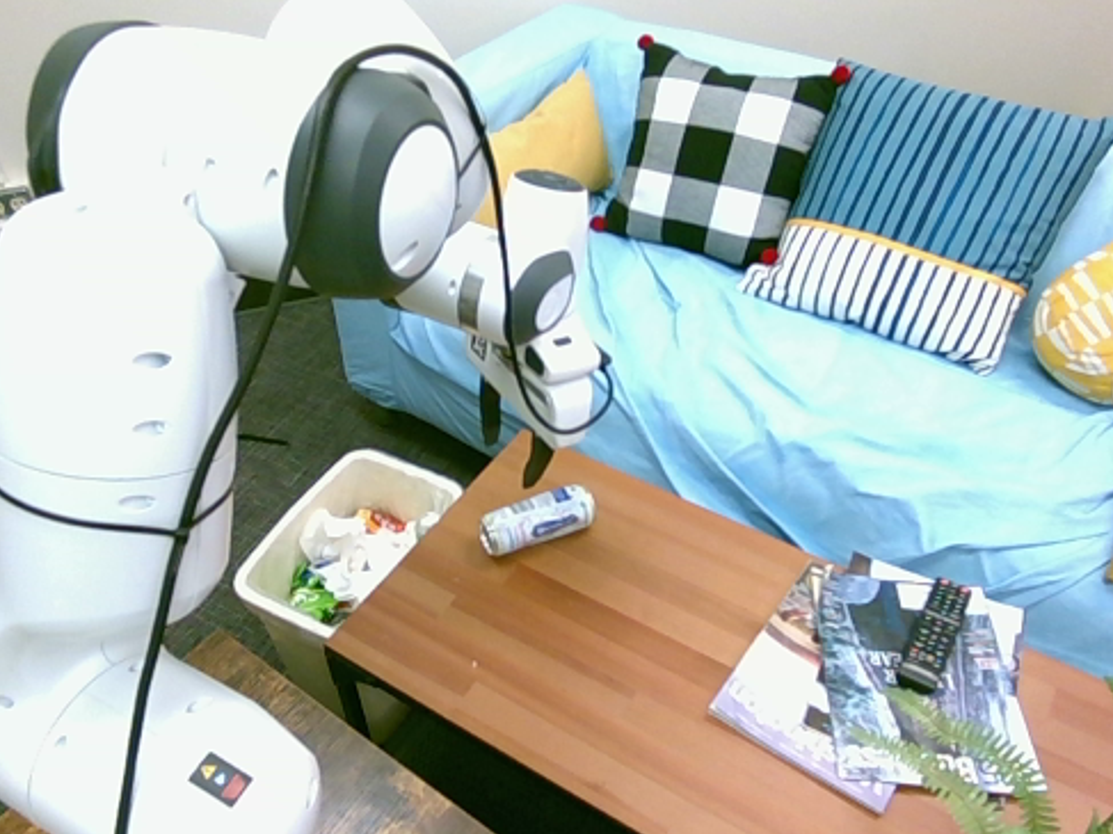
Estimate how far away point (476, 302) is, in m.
0.80
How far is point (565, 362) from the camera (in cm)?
89.2
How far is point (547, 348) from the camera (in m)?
0.90
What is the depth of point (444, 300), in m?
0.81
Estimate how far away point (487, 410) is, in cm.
106.6
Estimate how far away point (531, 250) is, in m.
0.80
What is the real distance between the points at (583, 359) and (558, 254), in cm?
12.1
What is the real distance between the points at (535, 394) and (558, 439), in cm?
5.5
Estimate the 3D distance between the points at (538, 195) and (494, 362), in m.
0.23
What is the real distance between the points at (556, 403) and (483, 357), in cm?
15.3
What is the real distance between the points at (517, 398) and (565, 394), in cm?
8.8
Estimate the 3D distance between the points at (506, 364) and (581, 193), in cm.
21.1
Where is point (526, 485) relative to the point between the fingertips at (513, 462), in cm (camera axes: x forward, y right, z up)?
-3.8, 1.5, -2.7
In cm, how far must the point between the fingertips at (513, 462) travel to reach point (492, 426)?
5.0
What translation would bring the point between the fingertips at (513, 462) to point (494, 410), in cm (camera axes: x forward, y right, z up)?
-1.1, -2.1, 6.1
